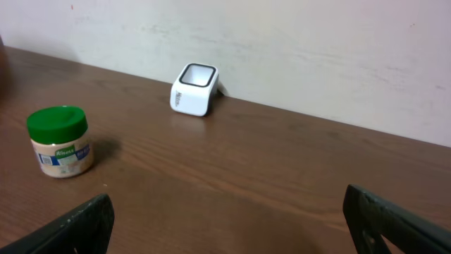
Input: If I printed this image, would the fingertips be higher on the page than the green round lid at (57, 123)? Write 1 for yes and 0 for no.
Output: 0
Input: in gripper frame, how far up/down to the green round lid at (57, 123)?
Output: down by 4.6 centimeters
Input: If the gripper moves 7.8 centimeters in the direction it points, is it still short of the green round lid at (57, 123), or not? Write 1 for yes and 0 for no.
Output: 1
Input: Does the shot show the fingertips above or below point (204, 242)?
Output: above
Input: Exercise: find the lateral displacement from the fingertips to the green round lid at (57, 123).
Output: left by 21.2 centimeters
